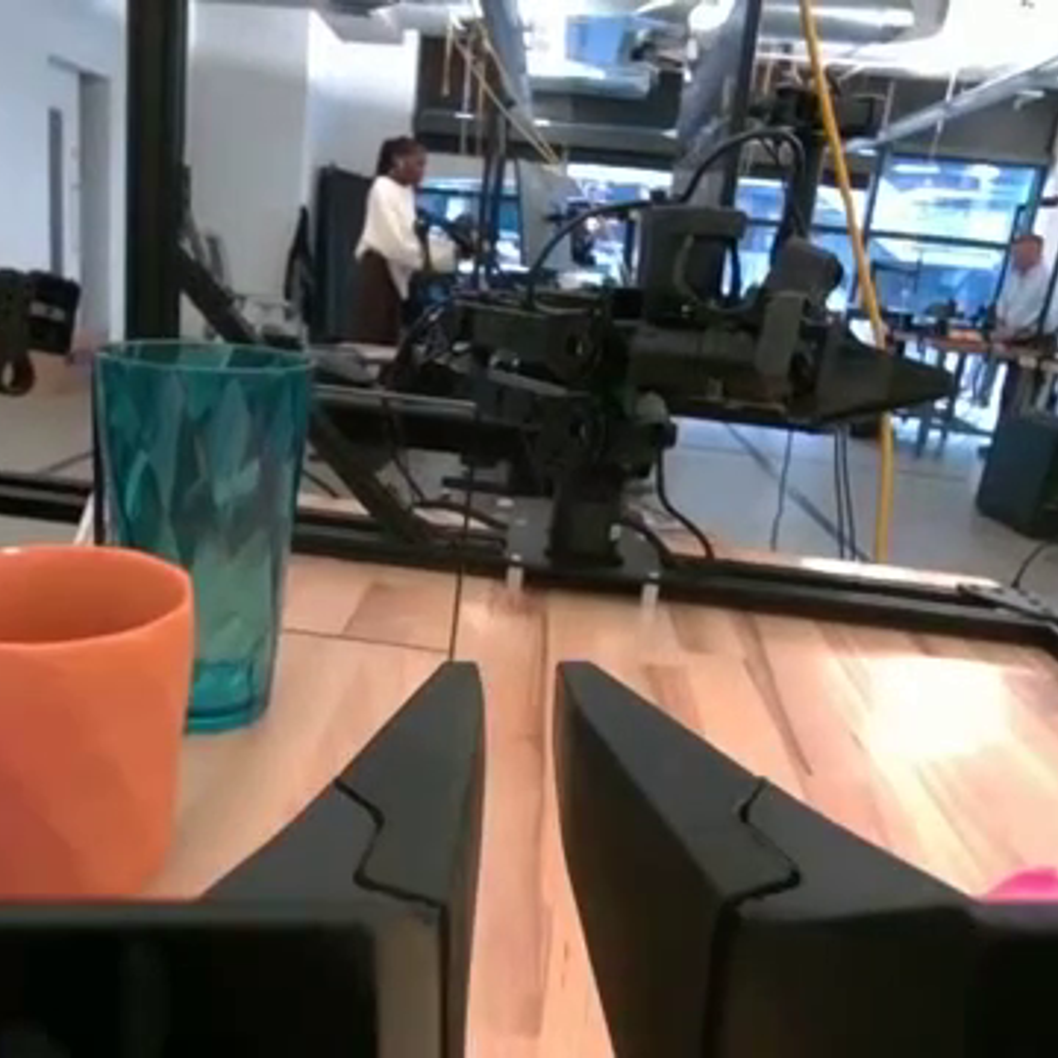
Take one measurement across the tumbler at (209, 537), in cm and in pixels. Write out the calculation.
True span ~ 7.6 cm
Edges: (107, 537), (292, 537)
Apparent span = 292 - 107 = 185 px
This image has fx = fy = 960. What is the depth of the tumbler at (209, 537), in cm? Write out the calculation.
Distance from the camera = focal length * true span / apparent span = 960 * 7.6 / 185 = 39.4 cm
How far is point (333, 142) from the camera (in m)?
5.338
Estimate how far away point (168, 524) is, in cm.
38.1
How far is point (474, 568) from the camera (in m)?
0.782
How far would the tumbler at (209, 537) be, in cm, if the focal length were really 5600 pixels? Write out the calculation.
Distance from the camera = focal length * true span / apparent span = 5600 * 7.6 / 185 = 230.1 cm
